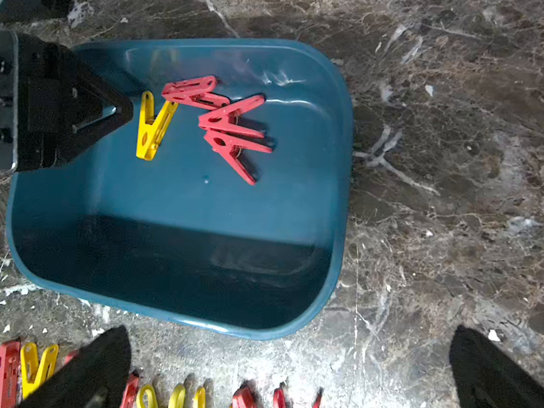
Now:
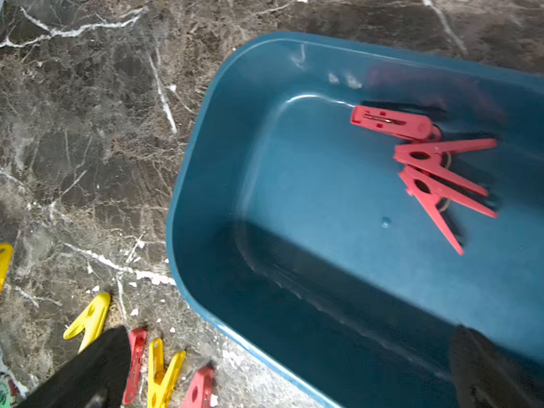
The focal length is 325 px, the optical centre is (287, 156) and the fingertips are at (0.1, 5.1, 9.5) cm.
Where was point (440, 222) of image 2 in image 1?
[236, 166]
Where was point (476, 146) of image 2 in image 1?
[252, 104]
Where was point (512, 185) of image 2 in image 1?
[280, 127]
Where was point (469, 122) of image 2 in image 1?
[245, 87]
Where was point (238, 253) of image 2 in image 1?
[94, 241]
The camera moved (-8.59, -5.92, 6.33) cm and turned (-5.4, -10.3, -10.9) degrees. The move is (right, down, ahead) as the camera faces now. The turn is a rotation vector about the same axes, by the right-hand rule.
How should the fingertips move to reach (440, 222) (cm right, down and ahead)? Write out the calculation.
Same point in image 1: (236, 166)
Lens distortion: small
Without the rotation = (236, 166) rotated by (5.4, 10.3, 10.9) degrees = (296, 131)
Disparity in x = 296 - 440 = -144 px
Pixels from centre = 296 - 287 = 9 px
Depth = (focal length · move right - pixels from centre · move ahead) / disparity = (325 · (-8.59) - 9 · 6.33) / (-144) = (-2791.75 - 56.97) / (-144) = -2848.72 / (-144) = 19.8 cm
Right of the camera ≈ 9.3 cm
Down from the camera ≈ 3.8 cm
From the fingertips = (right, down, depth) - fingertips = (9.3, 3.8, 19.8) - (0.1, 5.1, 9.5) = (9.2, -1.3, 10.3) cm
Between the fingers? no
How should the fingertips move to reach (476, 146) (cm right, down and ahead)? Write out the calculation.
Same point in image 1: (252, 104)
Lens distortion: small
Without the rotation = (252, 104) rotated by (5.4, 10.3, 10.9) degrees = (324, 72)
Disparity in x = 324 - 476 = -152 px
Pixels from centre = 324 - 287 = 37 px
Depth = (focal length · move right - pixels from centre · move ahead) / disparity = (325 · (-8.59) - 37 · 6.33) / (-152) = (-2791.75 - 234.21) / (-152) = -3025.96 / (-152) = 19.9 cm
Right of the camera = (x - centre x) · depth / focal length = (476 - 287) · 19.9 / 325 = 11.6 cm
Down from the camera = (y - centre y) · depth / focal length = (146 - 156) · 19.9 / 325 = -0.6 cm
From the fingertips = (right, down, depth) - fingertips = (11.6, -0.6, 19.9) - (0.1, 5.1, 9.5) = (11.5, -5.7, 10.4) cm
Between the fingers? no
